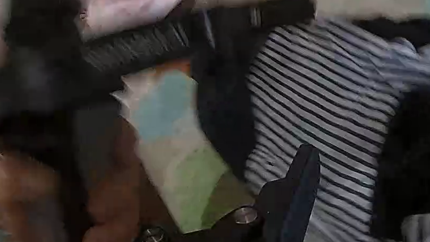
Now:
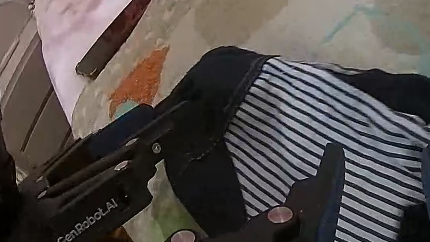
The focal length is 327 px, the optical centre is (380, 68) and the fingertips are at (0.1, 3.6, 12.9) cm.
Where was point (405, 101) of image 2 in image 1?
[403, 35]
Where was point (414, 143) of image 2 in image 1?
[407, 66]
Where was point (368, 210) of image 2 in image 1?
[361, 130]
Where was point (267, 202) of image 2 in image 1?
[277, 131]
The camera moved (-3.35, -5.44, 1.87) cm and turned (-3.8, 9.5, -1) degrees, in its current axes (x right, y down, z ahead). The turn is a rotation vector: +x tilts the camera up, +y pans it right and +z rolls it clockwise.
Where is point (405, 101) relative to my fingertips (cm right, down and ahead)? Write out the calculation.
Same point in image 1: (403, 35)
Lens distortion: small
Without the rotation = (403, 35) rotated by (3.8, -9.5, 1) degrees = (349, 13)
Disparity in y = 13 − 101 = -88 px
Pixels from centre = 13 − 68 = -55 px
Depth = (focal length × move down − pixels from centre × move ahead) / disparity = (327 × (-5.44) − (-55) × 1.87) / (-88) = (-1778.88 − (-102.85)) / (-88) = -1676.03 / (-88) = 19.0 cm
Right of the camera = (x − centre x) × depth / focal length = (405 − 380) × 19.0 / 327 = 1.5 cm
Down from the camera = (y − centre y) × depth / focal length = (101 − 68) × 19.0 / 327 = 1.9 cm
From the fingertips = (right, down, depth) − fingertips = (1.5, 1.9, 19.0) − (0.1, 3.6, 12.9) = (1.4, -1.7, 6.1) cm
Between the fingers? no
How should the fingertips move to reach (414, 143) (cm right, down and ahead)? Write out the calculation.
Same point in image 1: (407, 66)
Lens distortion: small
Without the rotation = (407, 66) rotated by (3.8, -9.5, 1) degrees = (353, 44)
Disparity in y = 44 − 143 = -99 px
Pixels from centre = 44 − 68 = -24 px
Depth = (focal length × move down − pixels from centre × move ahead) / disparity = (327 × (-5.44) − (-24) × 1.87) / (-99) = (-1778.88 − (-44.88)) / (-99) = -1734 / (-99) = 17.5 cm
Right of the camera = (x − centre x) × depth / focal length = (414 − 380) × 17.5 / 327 = 1.8 cm
Down from the camera = (y − centre y) × depth / focal length = (143 − 68) × 17.5 / 327 = 4.0 cm
From the fingertips = (right, down, depth) − fingertips = (1.8, 4.0, 17.5) − (0.1, 3.6, 12.9) = (1.7, 0.4, 4.6) cm
Between the fingers? no
